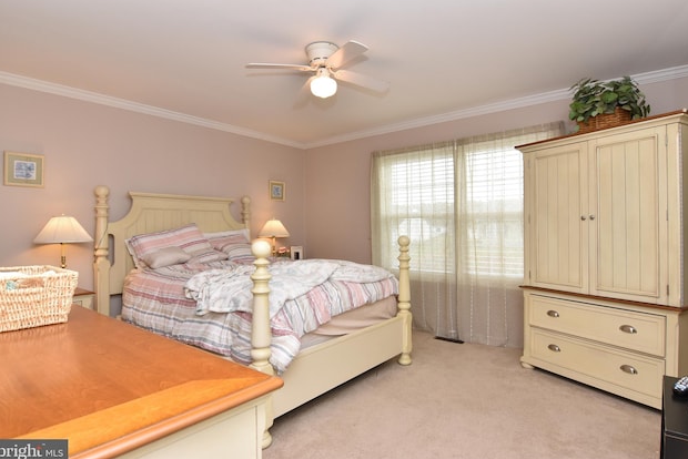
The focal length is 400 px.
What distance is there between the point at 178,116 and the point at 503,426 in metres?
3.91

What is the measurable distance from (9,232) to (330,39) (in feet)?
9.32

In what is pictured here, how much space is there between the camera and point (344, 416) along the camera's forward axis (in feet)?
8.01

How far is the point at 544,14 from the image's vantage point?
222 cm

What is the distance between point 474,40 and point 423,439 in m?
2.42

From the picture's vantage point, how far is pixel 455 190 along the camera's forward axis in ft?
13.1

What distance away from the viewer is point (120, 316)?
11.4 ft

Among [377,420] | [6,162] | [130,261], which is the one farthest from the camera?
[130,261]

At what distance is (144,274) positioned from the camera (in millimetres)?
3303

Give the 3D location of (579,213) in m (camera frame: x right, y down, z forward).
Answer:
(1.67, -0.11, 2.79)

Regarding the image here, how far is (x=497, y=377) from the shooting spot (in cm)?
300

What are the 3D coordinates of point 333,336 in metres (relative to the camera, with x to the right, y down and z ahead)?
(-0.07, 0.71, 2.63)

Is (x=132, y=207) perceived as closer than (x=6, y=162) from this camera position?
No

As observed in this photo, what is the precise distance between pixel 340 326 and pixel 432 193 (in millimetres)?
2091

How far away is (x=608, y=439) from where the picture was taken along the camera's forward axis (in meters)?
2.13

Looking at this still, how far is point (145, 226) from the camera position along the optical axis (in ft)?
12.3

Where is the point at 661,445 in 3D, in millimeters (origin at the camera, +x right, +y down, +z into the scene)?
(1180, 801, 1464)

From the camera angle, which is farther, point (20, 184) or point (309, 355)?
point (20, 184)

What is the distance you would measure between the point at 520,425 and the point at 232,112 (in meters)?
3.61

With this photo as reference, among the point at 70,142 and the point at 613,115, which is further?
the point at 70,142

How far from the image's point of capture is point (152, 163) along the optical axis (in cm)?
390

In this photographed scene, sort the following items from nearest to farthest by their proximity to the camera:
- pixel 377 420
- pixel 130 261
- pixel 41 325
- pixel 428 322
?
pixel 41 325 → pixel 377 420 → pixel 130 261 → pixel 428 322

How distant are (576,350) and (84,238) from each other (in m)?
3.77
